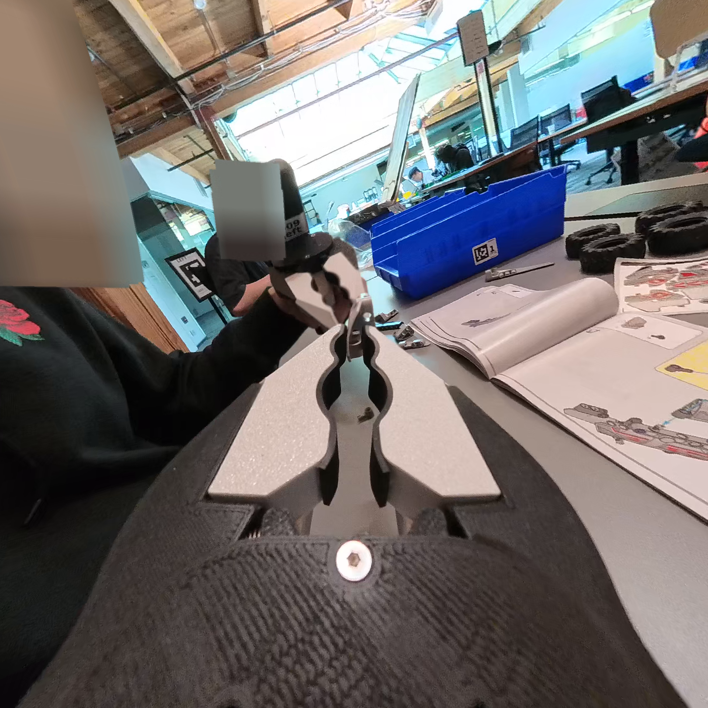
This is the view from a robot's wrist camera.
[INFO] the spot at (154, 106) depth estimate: 4.17 meters
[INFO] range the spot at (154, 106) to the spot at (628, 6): 6.80 meters
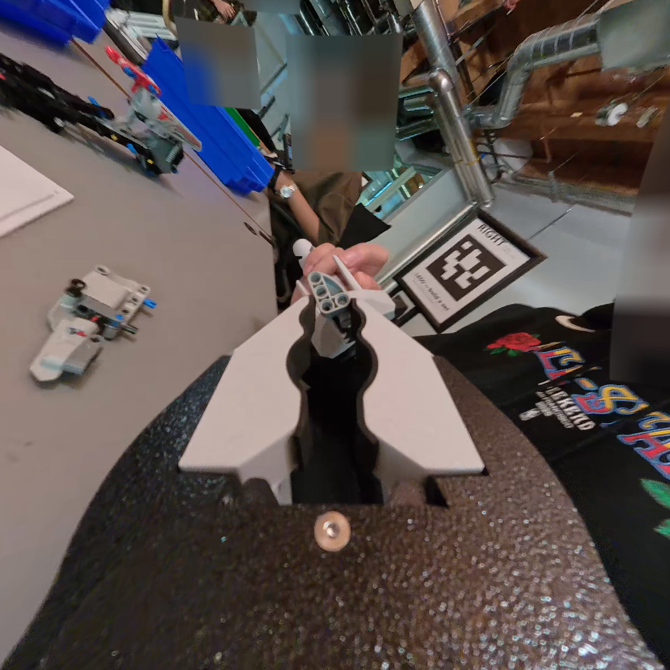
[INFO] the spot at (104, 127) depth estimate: 0.30 meters
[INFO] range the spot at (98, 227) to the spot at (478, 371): 0.39 meters
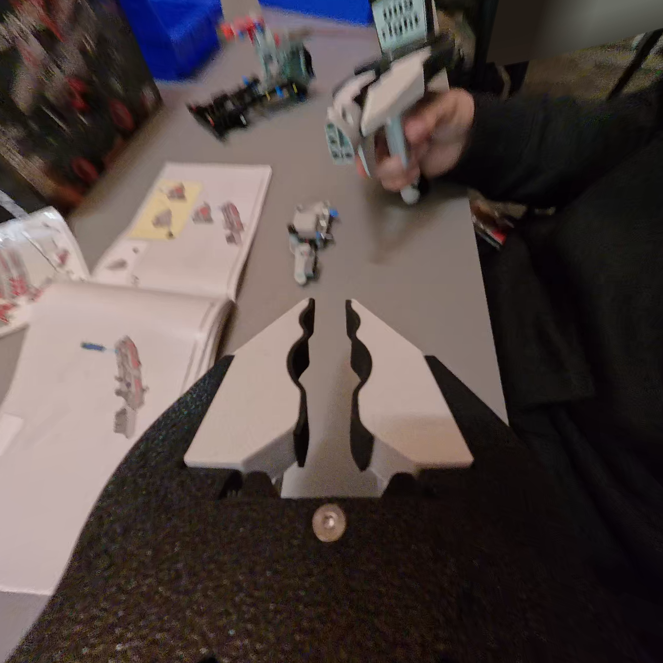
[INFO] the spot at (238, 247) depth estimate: 0.27 meters
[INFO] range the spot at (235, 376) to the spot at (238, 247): 0.21 meters
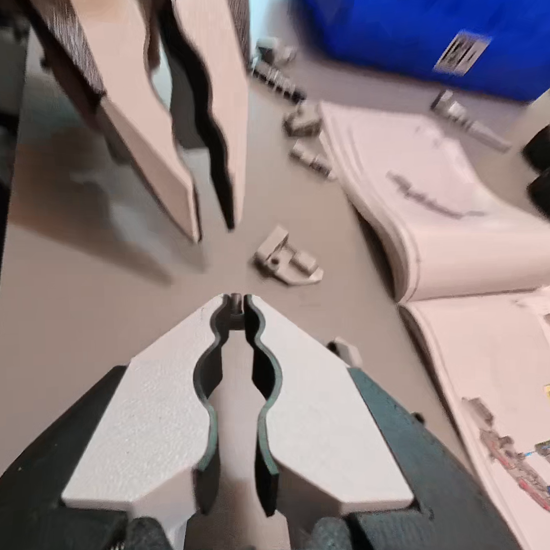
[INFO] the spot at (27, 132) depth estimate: 0.21 meters
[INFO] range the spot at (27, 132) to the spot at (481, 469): 0.31 meters
